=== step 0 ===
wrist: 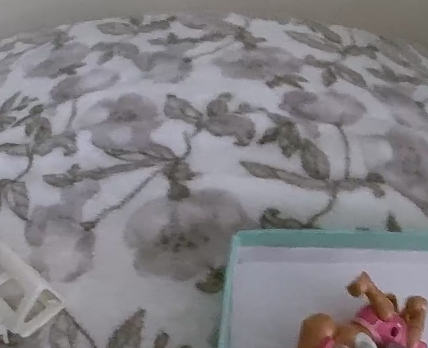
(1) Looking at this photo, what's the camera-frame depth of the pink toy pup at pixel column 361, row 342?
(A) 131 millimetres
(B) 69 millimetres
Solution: A
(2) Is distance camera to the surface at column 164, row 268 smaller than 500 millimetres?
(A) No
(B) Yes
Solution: B
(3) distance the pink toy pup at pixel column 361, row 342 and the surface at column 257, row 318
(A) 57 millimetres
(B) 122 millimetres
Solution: A
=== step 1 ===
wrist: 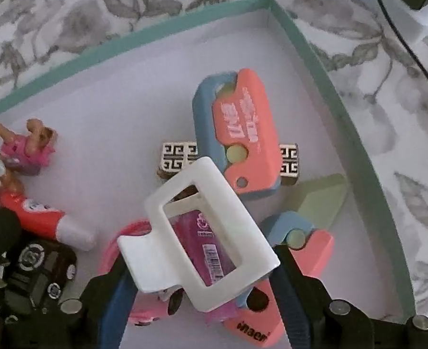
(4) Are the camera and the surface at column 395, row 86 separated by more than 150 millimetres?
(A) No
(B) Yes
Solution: B
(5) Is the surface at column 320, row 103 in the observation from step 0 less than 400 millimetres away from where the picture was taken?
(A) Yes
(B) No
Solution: A
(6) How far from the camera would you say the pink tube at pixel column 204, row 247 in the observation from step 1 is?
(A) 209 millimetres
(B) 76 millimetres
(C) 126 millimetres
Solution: C
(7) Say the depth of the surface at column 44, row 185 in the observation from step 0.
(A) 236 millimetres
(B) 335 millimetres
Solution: A
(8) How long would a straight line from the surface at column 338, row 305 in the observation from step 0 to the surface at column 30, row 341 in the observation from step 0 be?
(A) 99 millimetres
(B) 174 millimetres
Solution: B
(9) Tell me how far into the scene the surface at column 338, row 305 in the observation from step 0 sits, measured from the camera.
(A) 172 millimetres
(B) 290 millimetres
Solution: A
